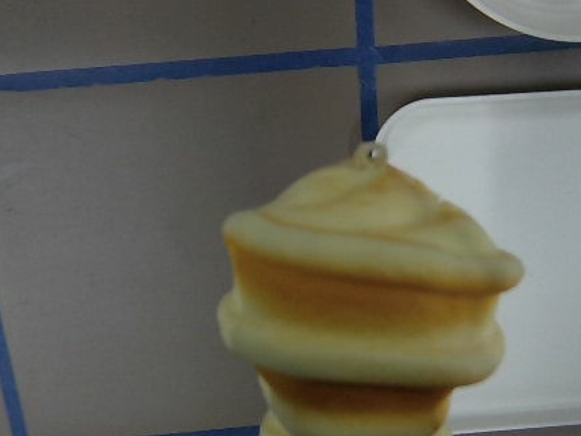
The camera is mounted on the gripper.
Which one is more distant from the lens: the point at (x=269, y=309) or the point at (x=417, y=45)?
point at (x=417, y=45)

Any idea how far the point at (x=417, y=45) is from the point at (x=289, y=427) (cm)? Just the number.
27.5

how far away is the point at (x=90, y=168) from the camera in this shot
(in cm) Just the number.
37.1

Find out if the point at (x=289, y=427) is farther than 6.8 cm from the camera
Yep

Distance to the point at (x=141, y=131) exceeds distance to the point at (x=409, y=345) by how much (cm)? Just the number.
24.4

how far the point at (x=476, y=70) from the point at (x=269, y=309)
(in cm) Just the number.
28.3

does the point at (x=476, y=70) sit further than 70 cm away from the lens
Nope

